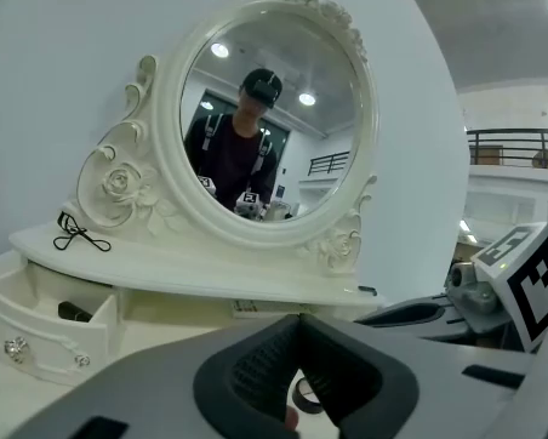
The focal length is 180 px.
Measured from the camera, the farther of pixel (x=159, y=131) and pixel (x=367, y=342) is pixel (x=159, y=131).
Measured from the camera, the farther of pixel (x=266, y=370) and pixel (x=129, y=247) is pixel (x=129, y=247).
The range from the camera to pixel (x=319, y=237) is 0.446 m.
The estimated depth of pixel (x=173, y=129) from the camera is 0.286 m.
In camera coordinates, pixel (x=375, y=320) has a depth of 0.155 m.
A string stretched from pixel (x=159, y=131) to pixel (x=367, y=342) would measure 0.377 m.
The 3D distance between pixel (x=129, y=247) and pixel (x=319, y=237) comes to 0.400 m.
